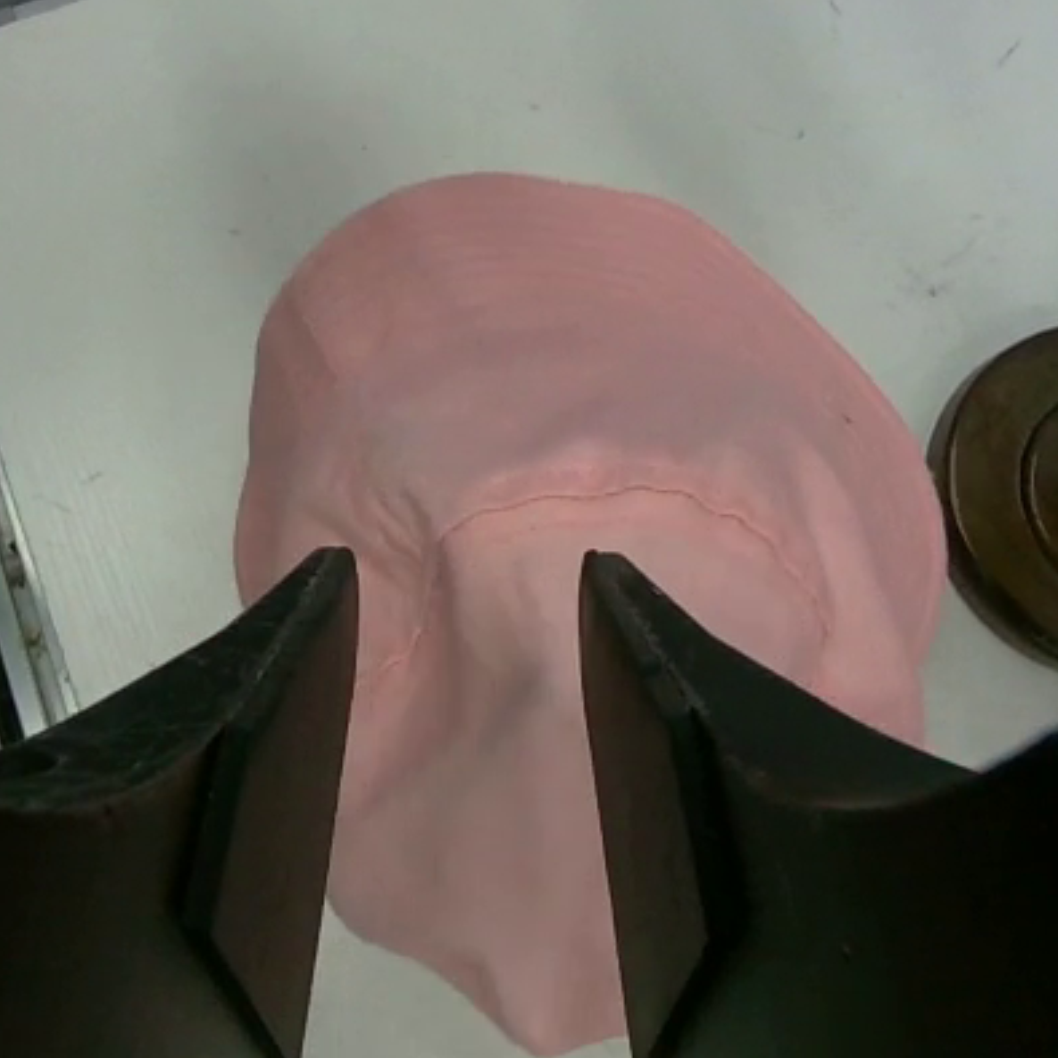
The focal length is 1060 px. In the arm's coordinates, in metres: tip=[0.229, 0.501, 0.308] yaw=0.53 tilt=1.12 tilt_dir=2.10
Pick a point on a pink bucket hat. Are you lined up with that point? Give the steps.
Pink bucket hat: pixel (609, 397)
Going straight down, the gripper lands at: (449, 591)
Error right in the image ≈ 0.035 m
Error up in the image ≈ 0.043 m
Image right, in the arm's axes = (cos(yaw), sin(yaw)) = (cos(0.53), sin(0.53)) = (0.863, 0.506)
Image up, in the arm's axes = (-sin(yaw), cos(yaw)) = (-0.506, 0.863)
Move = error right × image right + error up × image up = 0.035 × (0.863, 0.506) + 0.043 × (-0.506, 0.863) = (0.008, 0.055) m
Goal = tip + move = (0.229, 0.501) + (0.008, 0.055) = (0.237, 0.556) m
Length of the move = √(0.008² + 0.055²) = 0.056 m
Lined up (within 0.02 m)? 0.056 ≥ 0.02, so no
